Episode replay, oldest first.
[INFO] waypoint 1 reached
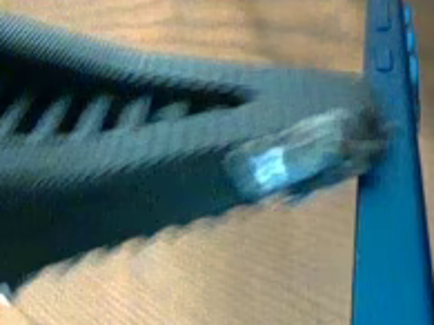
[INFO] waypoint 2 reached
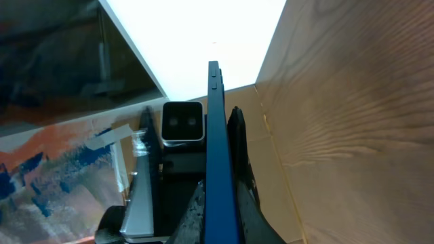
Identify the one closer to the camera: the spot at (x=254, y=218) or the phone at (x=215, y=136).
spot at (x=254, y=218)
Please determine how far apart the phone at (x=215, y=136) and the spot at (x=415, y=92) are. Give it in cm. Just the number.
27.7
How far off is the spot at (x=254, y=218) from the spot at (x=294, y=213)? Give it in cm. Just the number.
82.5
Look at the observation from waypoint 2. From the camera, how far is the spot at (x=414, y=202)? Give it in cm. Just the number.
28.6
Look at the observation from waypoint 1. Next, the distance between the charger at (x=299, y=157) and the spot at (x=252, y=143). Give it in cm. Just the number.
0.5
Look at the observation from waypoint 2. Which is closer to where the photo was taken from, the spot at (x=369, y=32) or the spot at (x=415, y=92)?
spot at (x=415, y=92)
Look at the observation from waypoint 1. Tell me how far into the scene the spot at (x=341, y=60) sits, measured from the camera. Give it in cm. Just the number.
26.6
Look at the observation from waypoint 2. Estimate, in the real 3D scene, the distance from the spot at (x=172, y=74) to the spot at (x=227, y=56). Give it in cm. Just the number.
18.7
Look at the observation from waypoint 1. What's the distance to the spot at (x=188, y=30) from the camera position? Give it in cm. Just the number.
38.8
